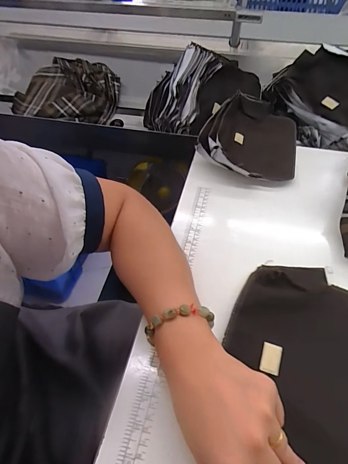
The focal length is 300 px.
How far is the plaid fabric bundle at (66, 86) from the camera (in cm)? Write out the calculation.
Opposite edges: (17, 91), (119, 102)
Real span ≈ 28.0 cm
Apparent span = √((119 − 17)² + (102 − 91)²) = 103 px
Distance = focal length × real span ÷ apparent span = 300 × 28.0 ÷ 103 = 81.6 cm
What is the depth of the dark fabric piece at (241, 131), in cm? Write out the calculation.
Opposite edges: (198, 134), (294, 175)
Real span ≈ 20.2 cm
Apparent span = √((294 − 198)² + (175 − 134)²) = 104 px
Distance = focal length × real span ÷ apparent span = 300 × 20.2 ÷ 104 = 58.3 cm
